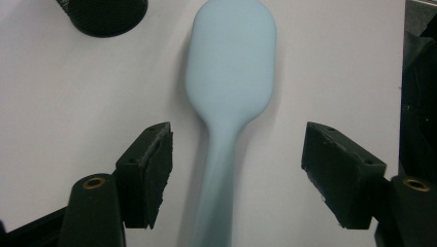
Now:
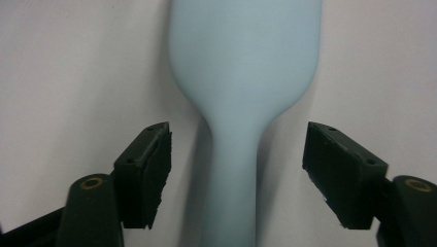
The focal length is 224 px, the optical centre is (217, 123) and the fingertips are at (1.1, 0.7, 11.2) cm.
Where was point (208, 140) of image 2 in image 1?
[206, 142]
